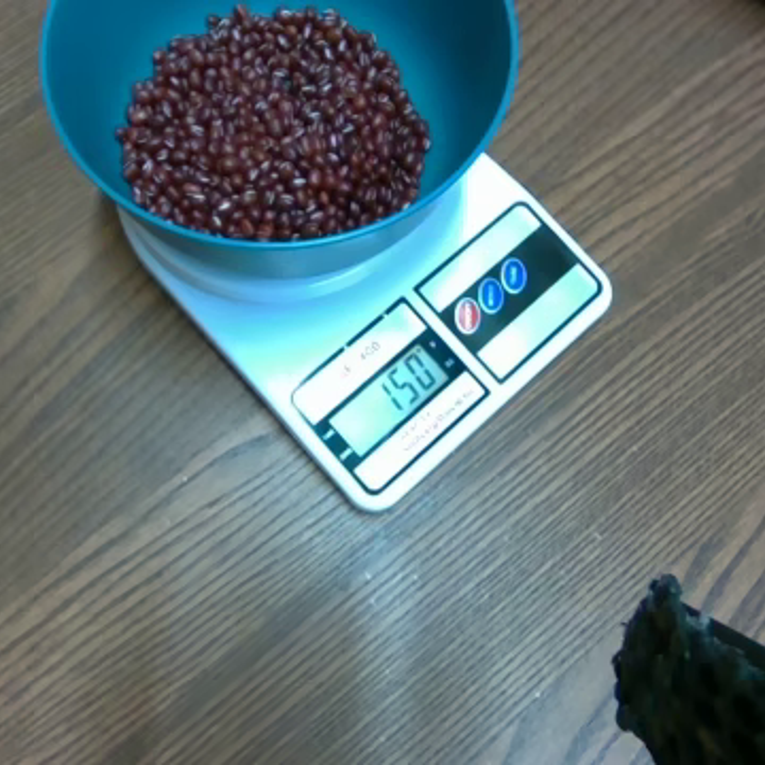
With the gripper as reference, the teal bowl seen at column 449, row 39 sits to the right.
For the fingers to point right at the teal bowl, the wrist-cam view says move up.
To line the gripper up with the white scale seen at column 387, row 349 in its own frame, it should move 34mm right and 43mm down.
